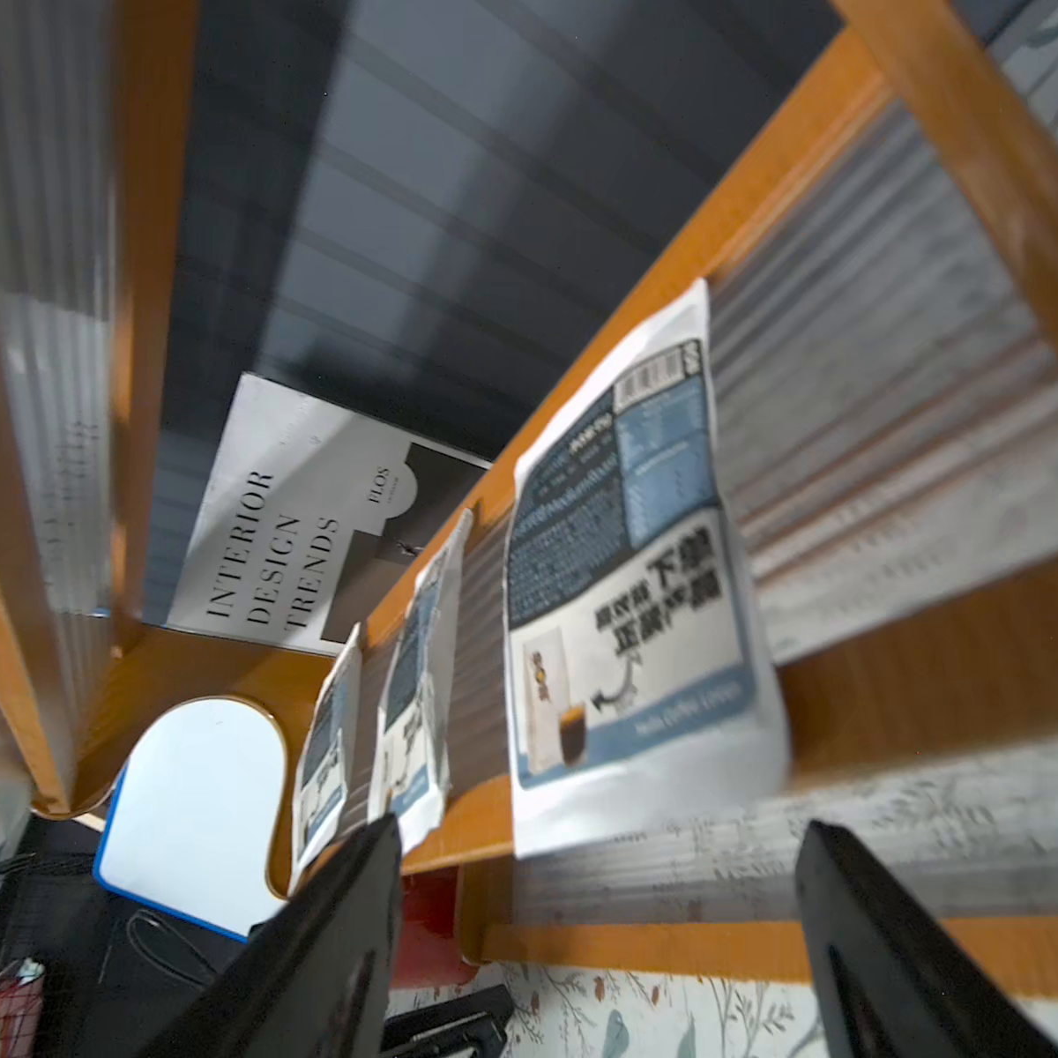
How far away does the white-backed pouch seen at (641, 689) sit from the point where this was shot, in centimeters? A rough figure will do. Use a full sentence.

The range from the camera to the white-backed pouch seen at (641, 689) is 13 centimeters.

